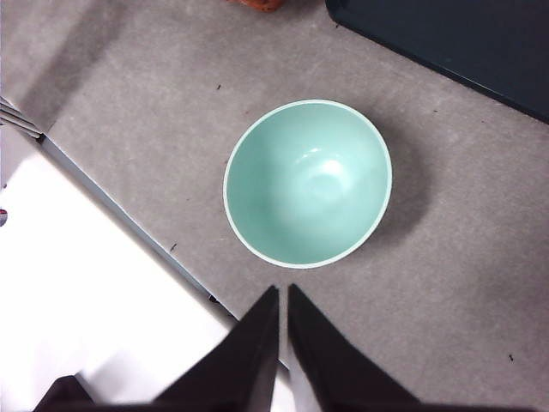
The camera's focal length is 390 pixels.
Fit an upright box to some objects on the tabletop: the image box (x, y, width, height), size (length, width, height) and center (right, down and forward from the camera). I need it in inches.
mint green bowl: [223, 100, 169, 169]; [4.9, 4.6, 1.8]; [1.0, -0.6, 11.7] in

